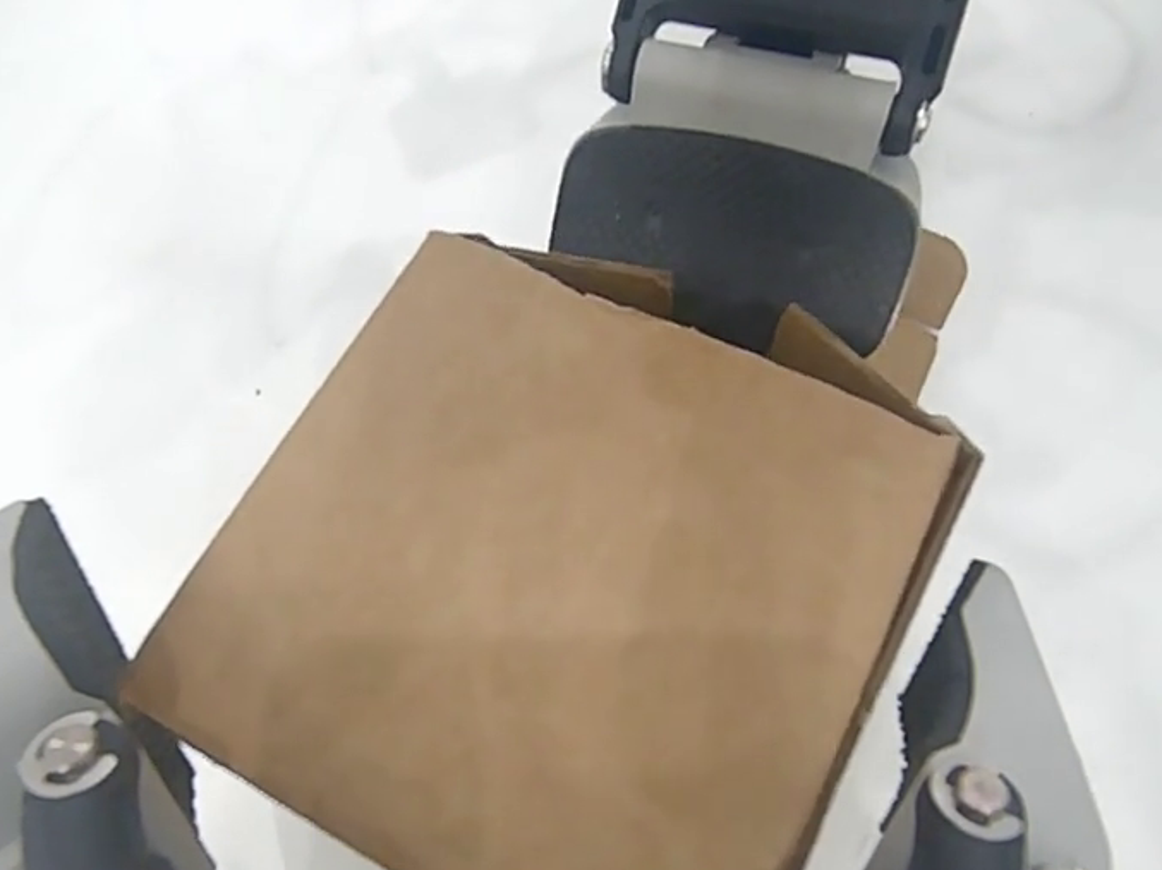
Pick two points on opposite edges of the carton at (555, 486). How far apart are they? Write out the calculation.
Physical size ≈ 8.2 cm
Opposite edges: (344, 354), (878, 688)
Apparent size = sqrt((878 - 344)^2 + (688 - 354)^2) = 630 px
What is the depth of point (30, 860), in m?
0.069
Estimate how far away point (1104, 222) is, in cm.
20.8
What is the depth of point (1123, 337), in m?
0.195
